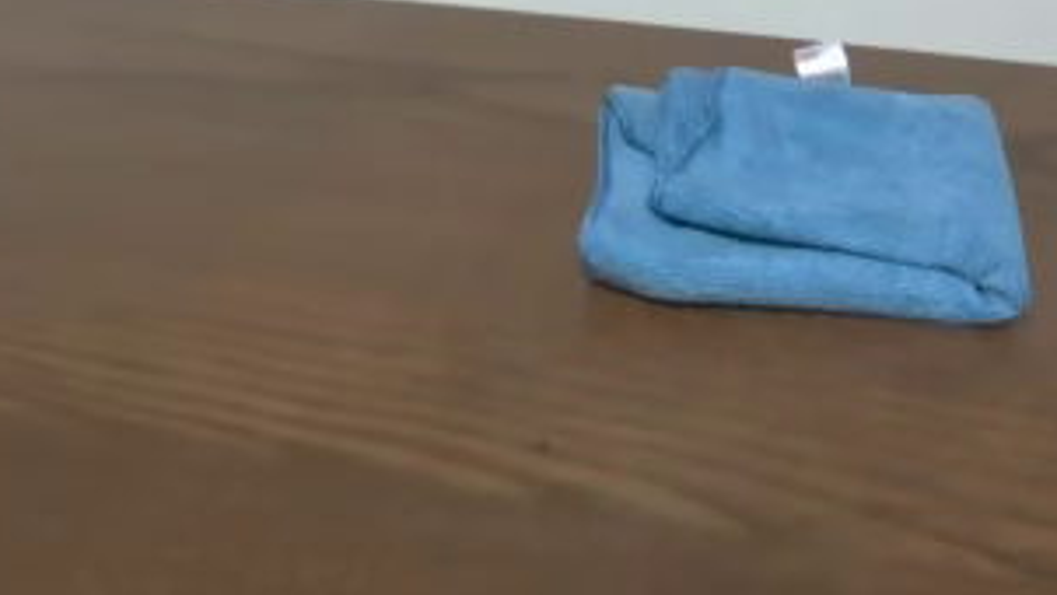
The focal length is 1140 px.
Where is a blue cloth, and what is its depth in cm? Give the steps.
Pixel: (792, 194)
Opposite edges: (600, 177), (1015, 208)
Size in the image = √((1015 - 600)² + (208 - 177)²) = 416 px
Actual size ≈ 15.5 cm
Depth = focal length · actual size / size in the image = 1140 · 15.5 / 416 = 42.5 cm
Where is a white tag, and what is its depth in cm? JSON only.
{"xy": [824, 50], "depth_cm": 58.3}
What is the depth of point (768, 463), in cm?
34.2
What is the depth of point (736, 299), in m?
0.40
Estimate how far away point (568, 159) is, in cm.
49.9
